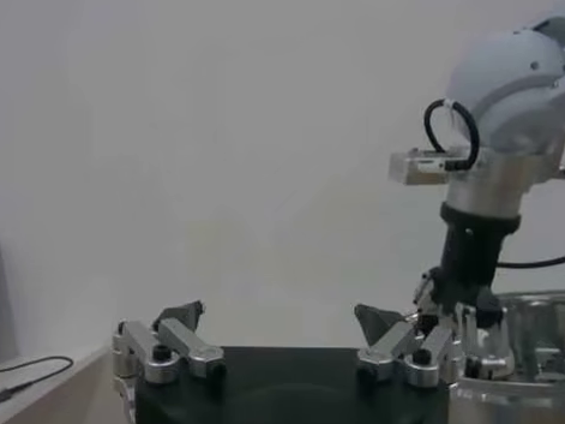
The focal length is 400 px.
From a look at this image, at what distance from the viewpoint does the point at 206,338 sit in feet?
2.46

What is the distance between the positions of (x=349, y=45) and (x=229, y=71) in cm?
23.6

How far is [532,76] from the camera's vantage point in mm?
304

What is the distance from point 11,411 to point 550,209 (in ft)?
2.93

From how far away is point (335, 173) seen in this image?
74.8 cm

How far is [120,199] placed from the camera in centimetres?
78.2

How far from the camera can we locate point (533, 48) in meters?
0.31

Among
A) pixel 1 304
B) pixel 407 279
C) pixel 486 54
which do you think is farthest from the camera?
pixel 1 304

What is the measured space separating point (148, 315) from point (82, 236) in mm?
211

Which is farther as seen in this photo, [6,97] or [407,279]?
[6,97]

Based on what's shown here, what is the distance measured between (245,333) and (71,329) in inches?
13.98

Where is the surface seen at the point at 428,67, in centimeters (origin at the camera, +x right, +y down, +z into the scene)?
(26.9, -26.5, 73.9)

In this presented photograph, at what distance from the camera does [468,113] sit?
1.092ft

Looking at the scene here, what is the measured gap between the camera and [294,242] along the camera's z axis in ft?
2.46

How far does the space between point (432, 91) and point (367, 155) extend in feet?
0.54

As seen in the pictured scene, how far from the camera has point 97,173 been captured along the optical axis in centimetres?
78.9

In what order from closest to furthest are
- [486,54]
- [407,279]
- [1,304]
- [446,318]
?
1. [486,54]
2. [446,318]
3. [407,279]
4. [1,304]

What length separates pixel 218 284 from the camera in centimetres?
75.5

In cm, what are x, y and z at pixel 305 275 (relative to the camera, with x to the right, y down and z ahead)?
(4.2, 11.9, 74.3)

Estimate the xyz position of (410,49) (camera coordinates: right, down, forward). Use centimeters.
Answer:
(23.8, -30.1, 74.3)

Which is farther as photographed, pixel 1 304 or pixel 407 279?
pixel 1 304

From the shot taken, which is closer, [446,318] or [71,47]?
[446,318]

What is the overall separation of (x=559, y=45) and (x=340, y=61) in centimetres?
48.0
